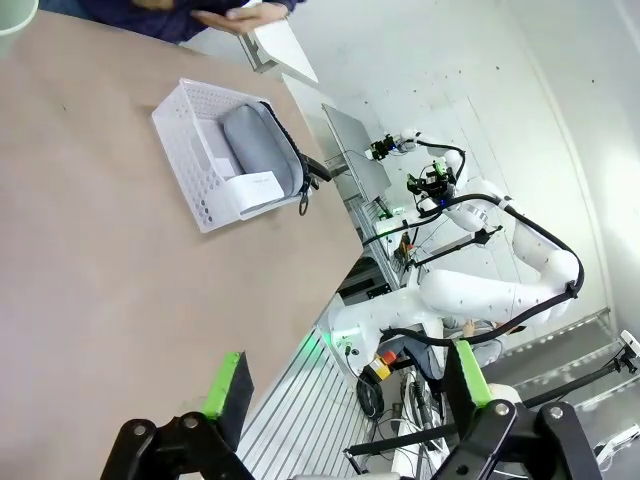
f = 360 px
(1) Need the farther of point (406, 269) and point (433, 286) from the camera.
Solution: point (406, 269)
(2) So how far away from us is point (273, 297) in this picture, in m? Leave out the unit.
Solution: 0.584
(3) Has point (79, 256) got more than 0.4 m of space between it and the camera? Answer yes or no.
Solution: no
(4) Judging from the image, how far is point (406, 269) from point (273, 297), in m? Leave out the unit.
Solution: 1.872
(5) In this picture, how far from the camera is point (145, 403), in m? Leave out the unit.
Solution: 0.301
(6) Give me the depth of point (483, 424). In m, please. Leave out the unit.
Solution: 0.083
